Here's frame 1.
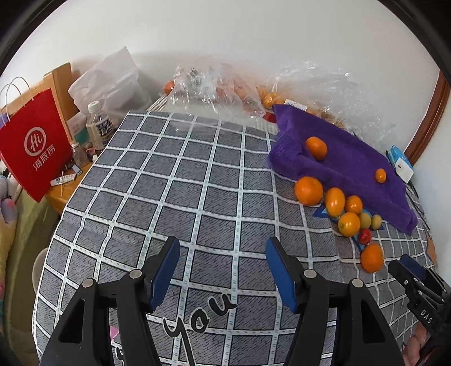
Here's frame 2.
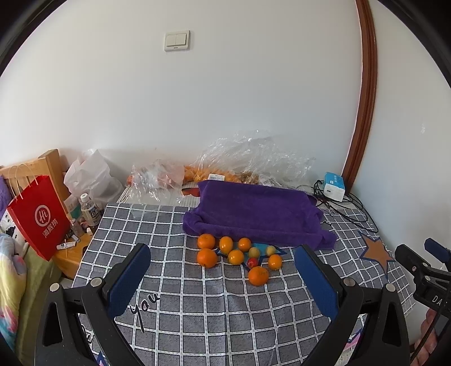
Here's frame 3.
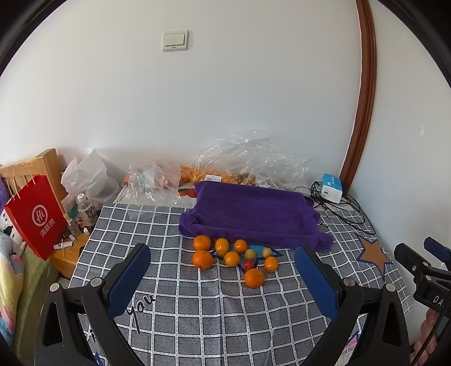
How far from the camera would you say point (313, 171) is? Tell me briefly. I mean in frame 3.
Roughly 71.3 centimeters.
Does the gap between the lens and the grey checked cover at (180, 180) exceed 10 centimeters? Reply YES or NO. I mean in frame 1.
YES
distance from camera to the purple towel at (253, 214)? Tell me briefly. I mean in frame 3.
That's 49.8 centimeters.
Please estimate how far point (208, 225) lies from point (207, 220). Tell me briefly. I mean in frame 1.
Straight line: 0.6 centimeters.
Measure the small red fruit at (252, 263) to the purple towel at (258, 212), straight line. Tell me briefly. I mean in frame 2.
roughly 18.6 centimeters
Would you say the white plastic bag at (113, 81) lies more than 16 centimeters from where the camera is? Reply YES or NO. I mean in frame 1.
YES
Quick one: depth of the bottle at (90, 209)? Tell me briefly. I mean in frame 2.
Looks like 45.3 centimeters.
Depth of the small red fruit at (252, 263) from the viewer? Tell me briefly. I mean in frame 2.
33.8 centimeters or so.
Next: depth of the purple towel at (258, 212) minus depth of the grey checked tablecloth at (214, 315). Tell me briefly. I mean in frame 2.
The gap is 24.5 centimeters.
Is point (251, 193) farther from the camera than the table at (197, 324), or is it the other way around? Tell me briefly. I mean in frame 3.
The more distant is point (251, 193).
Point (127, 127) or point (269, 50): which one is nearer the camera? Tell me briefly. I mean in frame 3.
The nearer one is point (269, 50).
